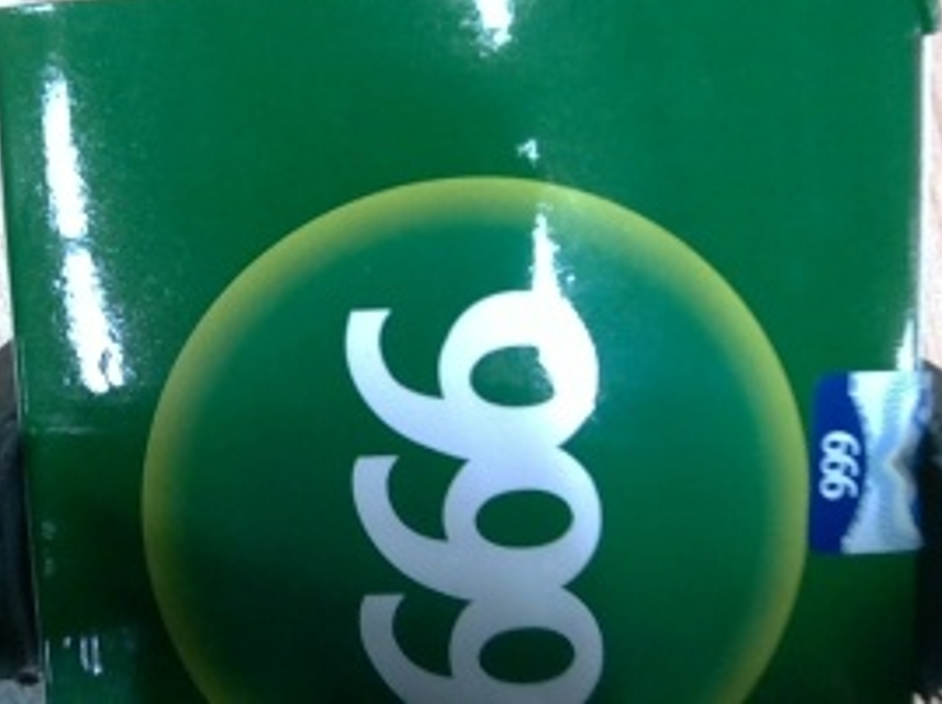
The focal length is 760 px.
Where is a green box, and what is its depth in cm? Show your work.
Position in the image: (467, 299)
Endpoints: (16, 343), (916, 330)
Apparent size = sqrt((916 - 16)**2 + (343 - 330)**2) = 900 px
Real size ~ 7.9 cm
Distance from the camera = focal length * real size / apparent size = 760 * 7.9 / 900 = 6.7 cm
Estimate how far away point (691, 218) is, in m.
0.064
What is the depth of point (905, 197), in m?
0.065
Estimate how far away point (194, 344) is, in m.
0.066
